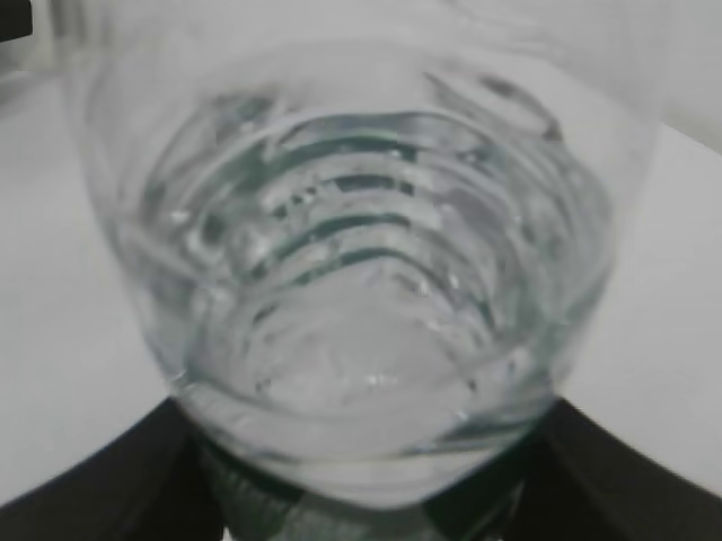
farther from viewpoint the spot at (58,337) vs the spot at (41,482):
spot at (58,337)
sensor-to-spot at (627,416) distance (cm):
24
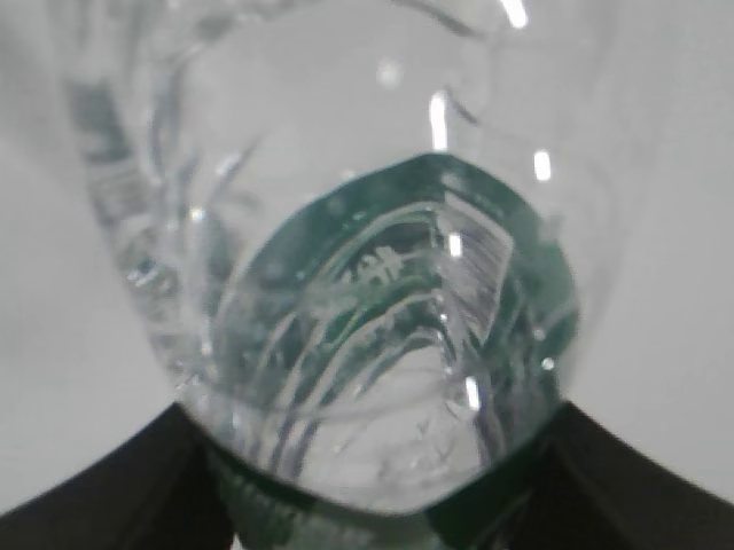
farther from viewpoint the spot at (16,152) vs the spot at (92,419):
spot at (92,419)
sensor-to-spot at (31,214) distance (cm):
22
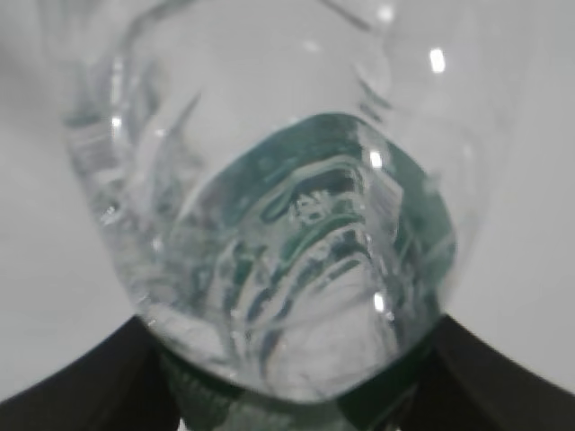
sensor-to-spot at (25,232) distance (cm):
20
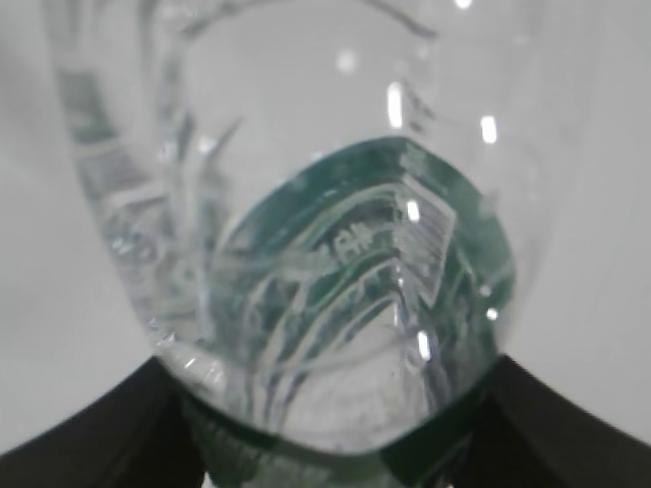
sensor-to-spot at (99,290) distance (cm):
27
